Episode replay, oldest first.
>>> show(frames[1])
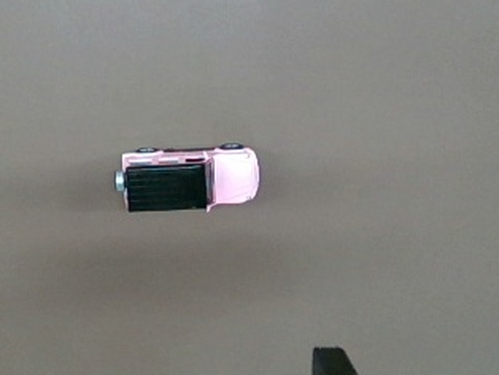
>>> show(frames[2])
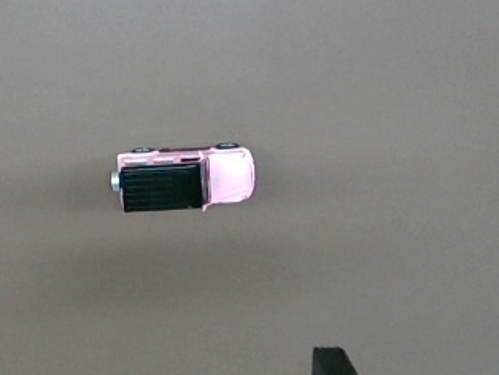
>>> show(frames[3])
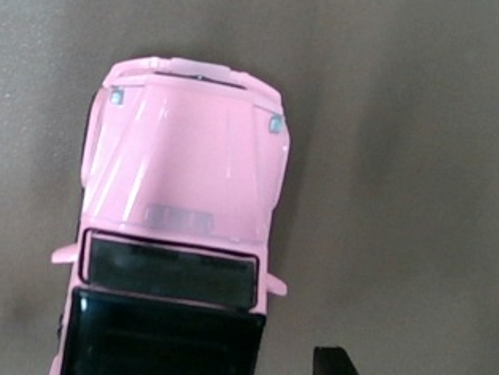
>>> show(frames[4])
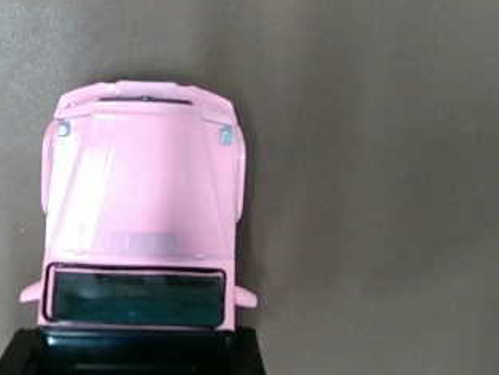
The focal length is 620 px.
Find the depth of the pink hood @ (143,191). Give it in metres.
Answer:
Around 0.141 m.
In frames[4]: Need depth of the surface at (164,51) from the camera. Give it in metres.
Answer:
Around 0.168 m.
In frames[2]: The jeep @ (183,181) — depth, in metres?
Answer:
Around 0.538 m.
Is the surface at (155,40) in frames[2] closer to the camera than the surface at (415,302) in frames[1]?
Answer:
Yes.
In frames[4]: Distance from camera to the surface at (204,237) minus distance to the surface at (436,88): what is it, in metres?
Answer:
Around -0.037 m.
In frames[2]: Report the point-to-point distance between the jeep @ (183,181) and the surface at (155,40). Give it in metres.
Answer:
Around 0.133 m.
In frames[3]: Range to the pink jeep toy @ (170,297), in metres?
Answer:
Around 0.135 m.
